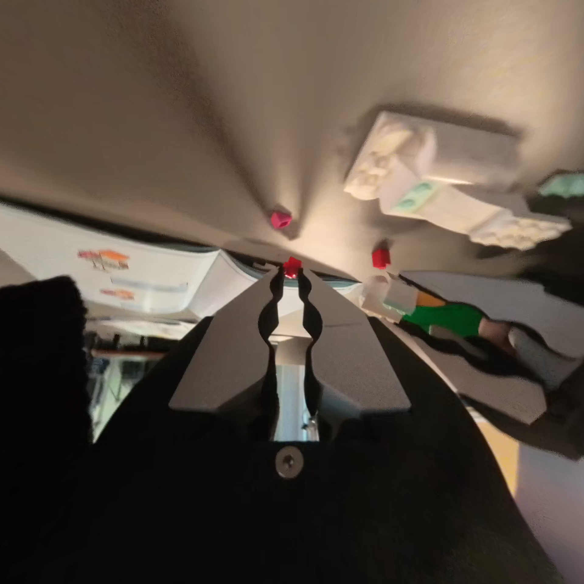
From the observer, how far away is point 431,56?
0.203 ft

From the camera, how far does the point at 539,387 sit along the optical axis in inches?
5.21

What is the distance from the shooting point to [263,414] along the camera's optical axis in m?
0.076

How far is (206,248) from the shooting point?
0.512 feet

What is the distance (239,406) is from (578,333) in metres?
0.164

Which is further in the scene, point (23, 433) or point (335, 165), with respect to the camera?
point (335, 165)

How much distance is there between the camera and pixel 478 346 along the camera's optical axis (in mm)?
166

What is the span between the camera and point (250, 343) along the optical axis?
0.084 meters

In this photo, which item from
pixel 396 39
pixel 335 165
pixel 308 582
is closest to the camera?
pixel 308 582

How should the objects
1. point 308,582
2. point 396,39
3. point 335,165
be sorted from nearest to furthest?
1. point 308,582
2. point 396,39
3. point 335,165

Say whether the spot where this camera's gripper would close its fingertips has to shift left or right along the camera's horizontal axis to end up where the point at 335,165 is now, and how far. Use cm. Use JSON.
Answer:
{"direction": "right", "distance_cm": 1.7}

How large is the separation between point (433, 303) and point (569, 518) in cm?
164.2

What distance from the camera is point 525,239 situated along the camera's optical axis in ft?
0.307

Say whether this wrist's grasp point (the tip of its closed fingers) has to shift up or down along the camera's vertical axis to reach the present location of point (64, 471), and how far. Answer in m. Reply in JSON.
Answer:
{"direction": "down", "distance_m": 0.044}

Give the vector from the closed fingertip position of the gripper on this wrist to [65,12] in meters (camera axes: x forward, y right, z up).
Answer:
(-0.098, -0.050, 0.049)

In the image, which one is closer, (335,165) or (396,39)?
(396,39)

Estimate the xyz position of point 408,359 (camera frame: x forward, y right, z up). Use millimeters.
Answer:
(77, 37, -21)

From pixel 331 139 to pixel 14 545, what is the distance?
13.1cm

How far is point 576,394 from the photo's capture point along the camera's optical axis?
13.2 centimetres

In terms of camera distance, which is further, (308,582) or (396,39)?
(396,39)

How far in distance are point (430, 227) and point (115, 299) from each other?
272 millimetres

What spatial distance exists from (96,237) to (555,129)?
20.1 centimetres

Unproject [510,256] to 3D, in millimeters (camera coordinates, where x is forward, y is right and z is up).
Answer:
(165, 147, 24)

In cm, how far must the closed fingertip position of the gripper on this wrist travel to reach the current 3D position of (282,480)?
11.7

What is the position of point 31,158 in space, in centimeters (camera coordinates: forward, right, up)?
(9.3, -9.8, 5.1)

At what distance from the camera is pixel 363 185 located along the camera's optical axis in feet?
0.302

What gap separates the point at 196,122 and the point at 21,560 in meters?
0.116
